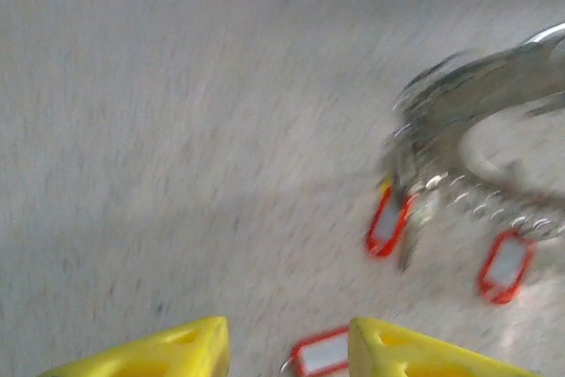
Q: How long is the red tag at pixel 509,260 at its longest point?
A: 44 mm
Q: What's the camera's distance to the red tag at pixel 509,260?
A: 244 mm
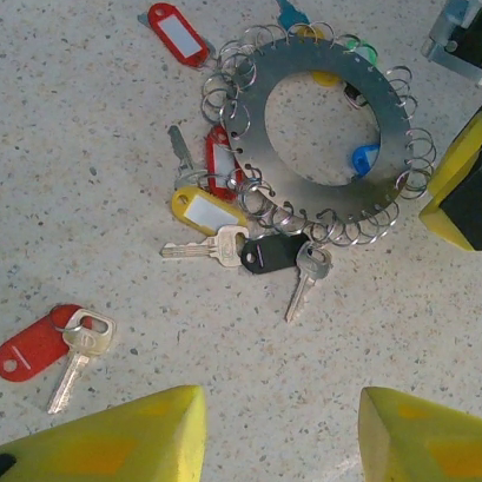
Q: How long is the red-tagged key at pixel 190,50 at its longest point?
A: 50 mm
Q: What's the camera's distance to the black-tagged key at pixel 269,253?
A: 282 mm
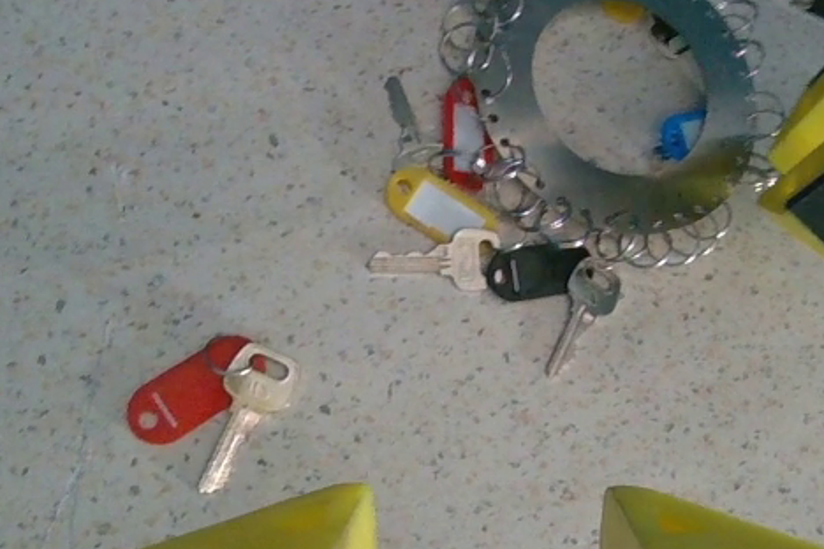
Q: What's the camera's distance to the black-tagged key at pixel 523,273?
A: 280 mm
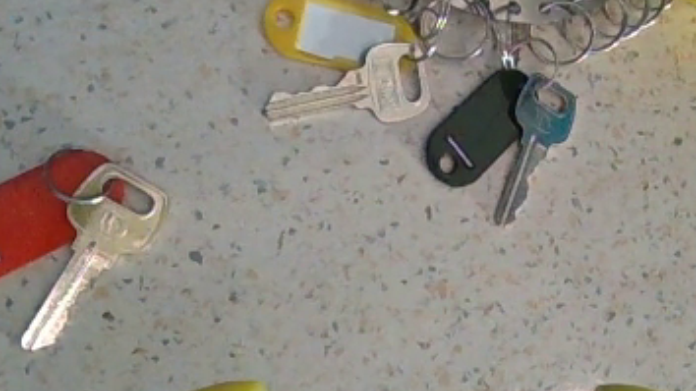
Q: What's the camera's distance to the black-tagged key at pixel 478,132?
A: 252 mm
